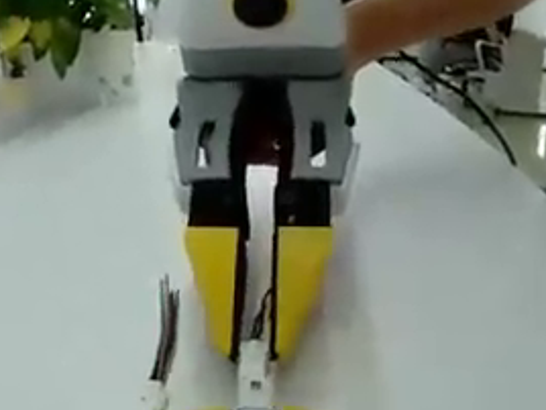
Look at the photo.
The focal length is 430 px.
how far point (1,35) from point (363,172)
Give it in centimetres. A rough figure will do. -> 51 cm
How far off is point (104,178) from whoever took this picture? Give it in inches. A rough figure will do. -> 14 in
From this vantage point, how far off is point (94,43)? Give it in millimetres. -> 581 mm
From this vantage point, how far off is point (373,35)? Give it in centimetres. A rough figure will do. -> 30 cm
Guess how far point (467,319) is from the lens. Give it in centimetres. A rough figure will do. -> 19 cm
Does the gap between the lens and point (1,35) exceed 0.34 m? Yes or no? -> yes
